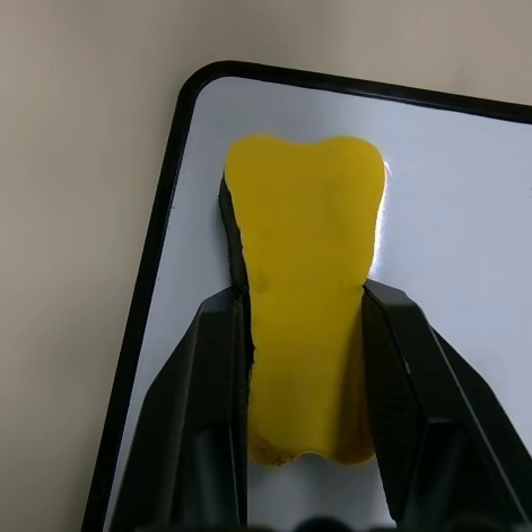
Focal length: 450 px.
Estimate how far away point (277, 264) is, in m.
0.094
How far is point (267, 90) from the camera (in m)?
0.115
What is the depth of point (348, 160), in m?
0.100
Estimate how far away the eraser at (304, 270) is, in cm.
9.6
